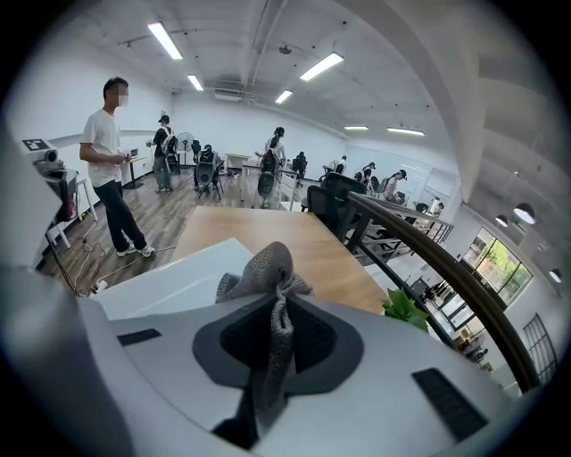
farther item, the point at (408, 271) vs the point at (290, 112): The point at (290, 112).
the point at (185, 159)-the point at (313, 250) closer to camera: The point at (313, 250).
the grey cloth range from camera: 0.10 metres.
